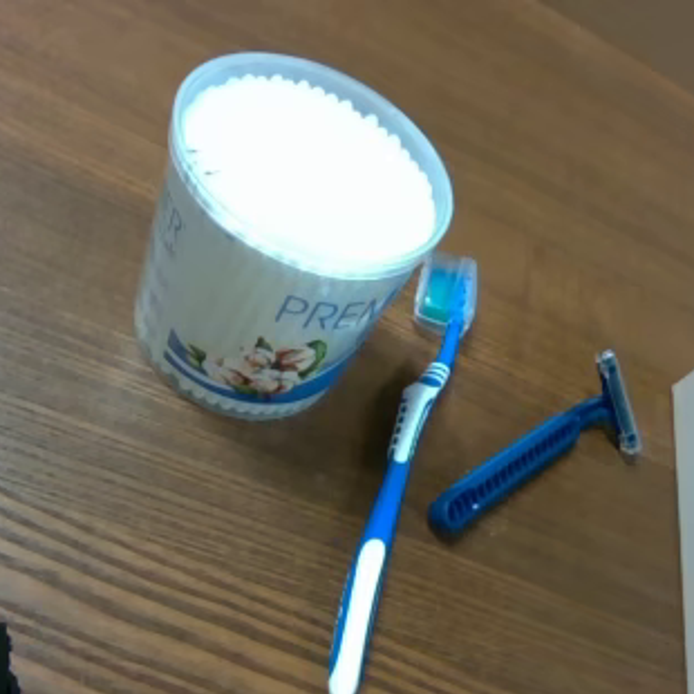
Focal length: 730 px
| length (the white-lidded jar) (cm) | 10.8 |
| gripper opening for the white-lidded jar (cm) | 7.1 |
| farther one between the toothbrush at 446,280 and the white-lidded jar | toothbrush |
